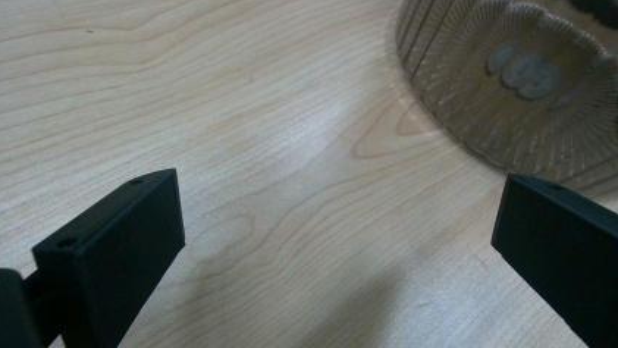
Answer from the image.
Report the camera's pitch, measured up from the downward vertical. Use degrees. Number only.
30
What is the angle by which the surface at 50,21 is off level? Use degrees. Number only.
0
